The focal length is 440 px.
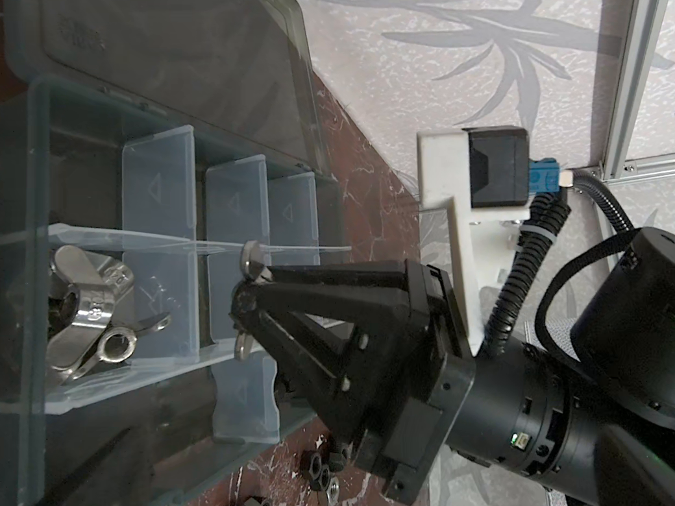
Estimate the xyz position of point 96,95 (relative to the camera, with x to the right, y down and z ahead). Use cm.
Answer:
(-11.7, -7.4, 22.0)

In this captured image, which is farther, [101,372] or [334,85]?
[334,85]

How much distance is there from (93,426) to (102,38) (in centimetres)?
21.2

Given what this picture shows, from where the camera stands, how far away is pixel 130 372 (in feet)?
0.784

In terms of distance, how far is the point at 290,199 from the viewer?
0.397 metres

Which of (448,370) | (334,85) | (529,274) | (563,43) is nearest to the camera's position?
(448,370)

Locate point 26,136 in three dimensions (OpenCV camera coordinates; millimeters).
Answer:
(-130, -47, 194)

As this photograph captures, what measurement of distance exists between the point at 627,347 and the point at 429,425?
0.088 meters

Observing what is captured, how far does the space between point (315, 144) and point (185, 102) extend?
18.1cm

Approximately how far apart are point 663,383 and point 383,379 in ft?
0.371

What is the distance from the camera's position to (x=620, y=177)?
2.544 feet

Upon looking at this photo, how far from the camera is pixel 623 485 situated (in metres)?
0.084

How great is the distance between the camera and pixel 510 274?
189 millimetres

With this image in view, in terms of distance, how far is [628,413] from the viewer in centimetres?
19.6

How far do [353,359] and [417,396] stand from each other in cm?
3.5

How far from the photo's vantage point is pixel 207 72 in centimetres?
35.6

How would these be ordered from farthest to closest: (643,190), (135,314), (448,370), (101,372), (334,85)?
(643,190), (334,85), (135,314), (101,372), (448,370)

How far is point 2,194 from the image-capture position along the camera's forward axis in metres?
0.204

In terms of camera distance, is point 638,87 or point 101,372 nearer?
point 101,372

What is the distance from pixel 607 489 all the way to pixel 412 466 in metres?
0.098

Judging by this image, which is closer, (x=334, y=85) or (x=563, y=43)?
(x=563, y=43)

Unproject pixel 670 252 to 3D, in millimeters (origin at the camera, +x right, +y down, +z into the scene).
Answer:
(138, 0, 169)

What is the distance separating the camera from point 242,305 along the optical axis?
0.208 m
